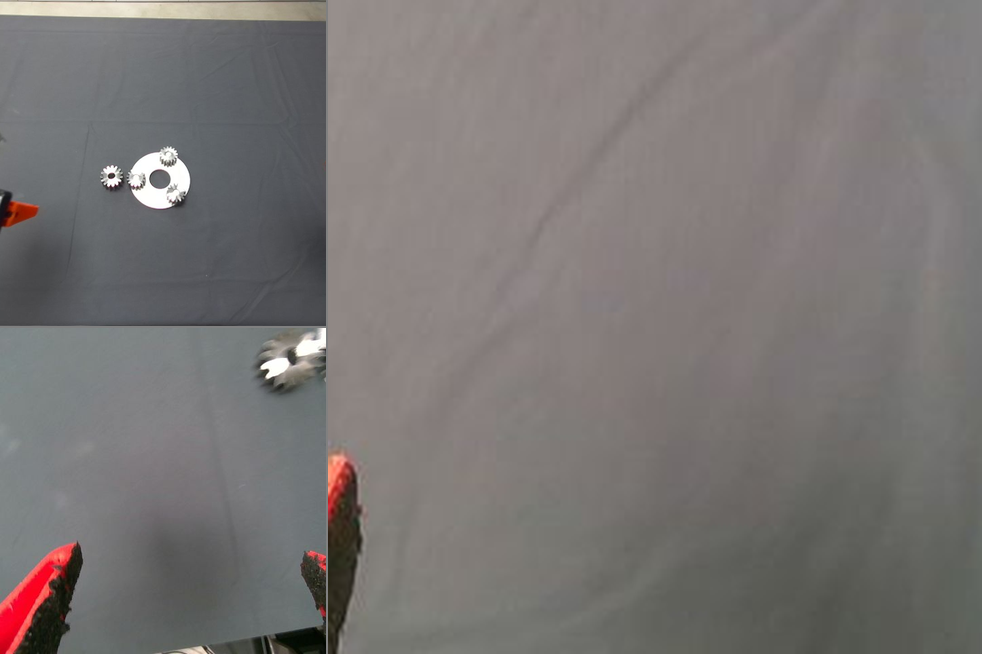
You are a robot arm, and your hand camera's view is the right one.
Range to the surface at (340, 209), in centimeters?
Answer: 34.4 cm
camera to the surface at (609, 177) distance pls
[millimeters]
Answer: 354 mm
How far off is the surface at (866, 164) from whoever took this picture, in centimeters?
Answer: 36.4 cm
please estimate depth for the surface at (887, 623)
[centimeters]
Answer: 38.3 cm
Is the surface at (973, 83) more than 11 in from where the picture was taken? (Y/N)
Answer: Y
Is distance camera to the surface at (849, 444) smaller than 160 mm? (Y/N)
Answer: N
